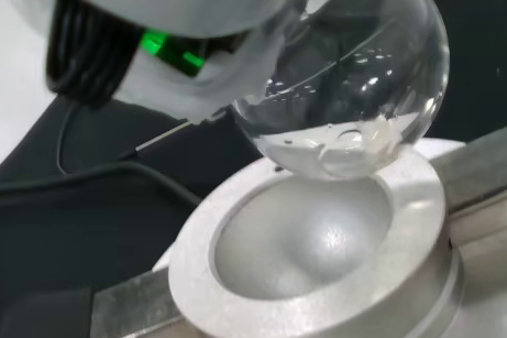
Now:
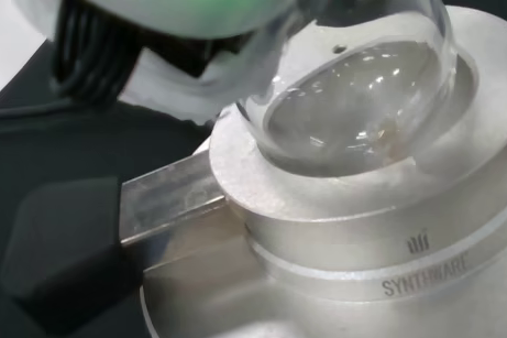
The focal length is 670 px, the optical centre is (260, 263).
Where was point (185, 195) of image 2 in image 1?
[148, 309]
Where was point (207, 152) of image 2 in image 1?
[167, 270]
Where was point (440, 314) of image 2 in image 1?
out of view
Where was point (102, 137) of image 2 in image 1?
[94, 211]
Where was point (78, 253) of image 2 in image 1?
out of view
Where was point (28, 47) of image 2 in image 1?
[31, 100]
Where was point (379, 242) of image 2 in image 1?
out of view
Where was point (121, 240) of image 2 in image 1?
out of view
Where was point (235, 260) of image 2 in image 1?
out of view
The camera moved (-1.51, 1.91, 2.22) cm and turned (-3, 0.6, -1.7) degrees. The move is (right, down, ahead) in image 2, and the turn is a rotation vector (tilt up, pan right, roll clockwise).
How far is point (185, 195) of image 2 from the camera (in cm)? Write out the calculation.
In image 1: (148, 309)
Lens distortion: small
With the camera's turn undone = (148, 309) rotated by (3, -0.6, 1.7) degrees = (140, 270)
Disparity in y = 270 − 195 = 75 px
Pixels from centre = 270 − 263 = 7 px
Depth = (focal length × move down − pixels from centre × move ahead) / disparity = (670 × 1.91 − 7 × 2.22) / 75 = (1279.7 − 15.54) / 75 = 1264.16 / 75 = 16.9 cm
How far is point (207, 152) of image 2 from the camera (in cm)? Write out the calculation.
In image 1: (167, 270)
Lens distortion: small
With the camera's turn undone = (167, 270) rotated by (3, -0.6, 1.7) degrees = (160, 232)
Disparity in y = 232 − 152 = 80 px
Pixels from centre = 232 − 263 = -31 px
Depth = (focal length × move down − pixels from centre × move ahead) / disparity = (670 × 1.91 − (-31) × 2.22) / 80 = (1279.7 − (-68.82)) / 80 = 1348.52 / 80 = 16.9 cm
